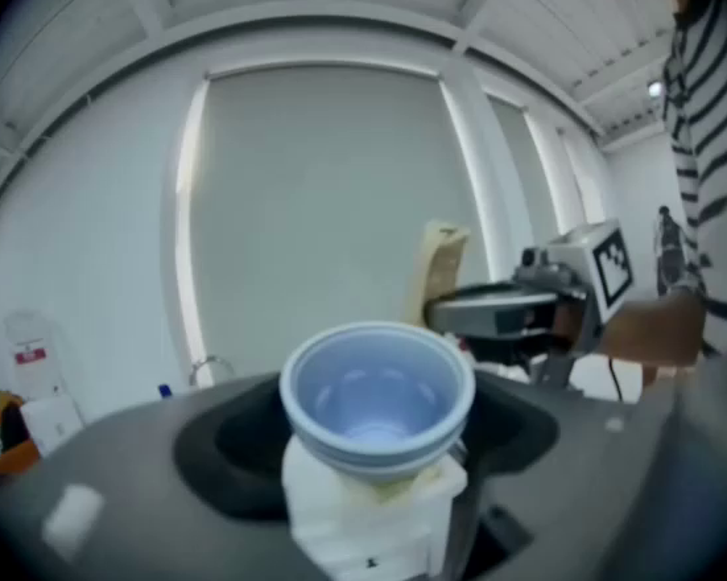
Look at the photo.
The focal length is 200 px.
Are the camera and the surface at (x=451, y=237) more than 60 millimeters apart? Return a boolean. True
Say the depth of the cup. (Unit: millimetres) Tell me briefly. Maybe 98 millimeters.
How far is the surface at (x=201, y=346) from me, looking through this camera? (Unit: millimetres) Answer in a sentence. It's 720 millimeters away.
